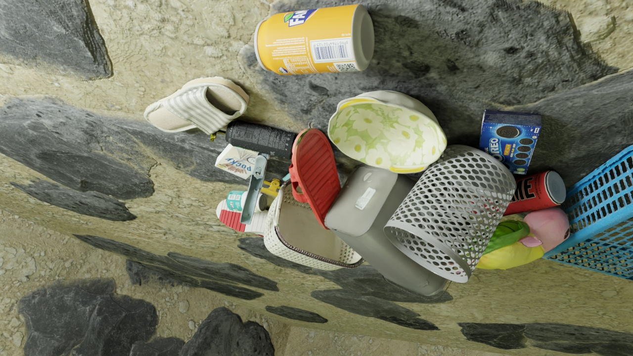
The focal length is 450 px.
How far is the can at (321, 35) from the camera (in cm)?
58.5
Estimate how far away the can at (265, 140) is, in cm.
87.8
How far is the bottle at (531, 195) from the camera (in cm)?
84.7
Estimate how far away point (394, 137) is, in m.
0.704
